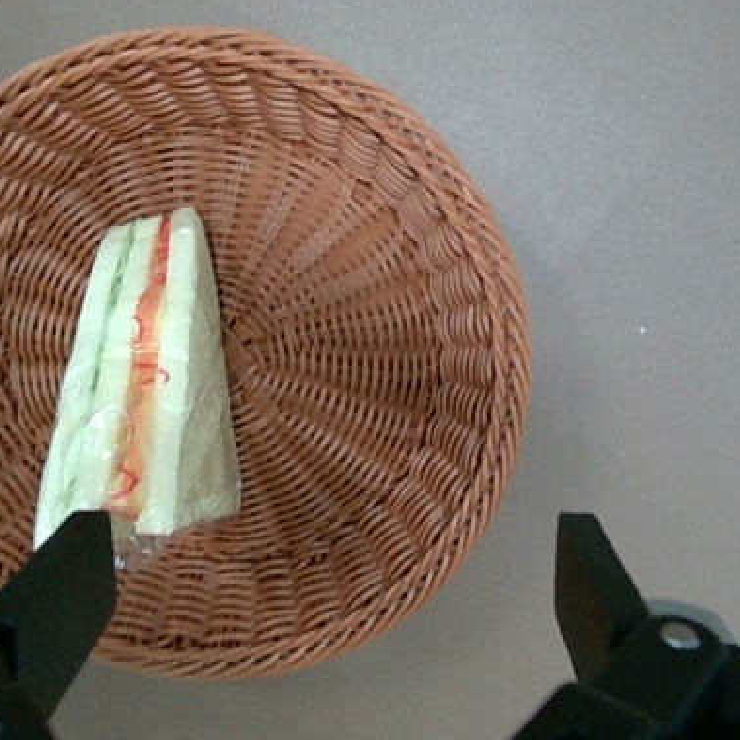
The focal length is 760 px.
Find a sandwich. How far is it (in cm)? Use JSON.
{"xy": [141, 388], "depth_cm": 28.9}
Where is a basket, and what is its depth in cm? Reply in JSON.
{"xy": [411, 388], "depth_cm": 36.9}
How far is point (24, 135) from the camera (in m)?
0.330
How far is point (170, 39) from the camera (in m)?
0.310
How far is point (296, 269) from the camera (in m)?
0.358
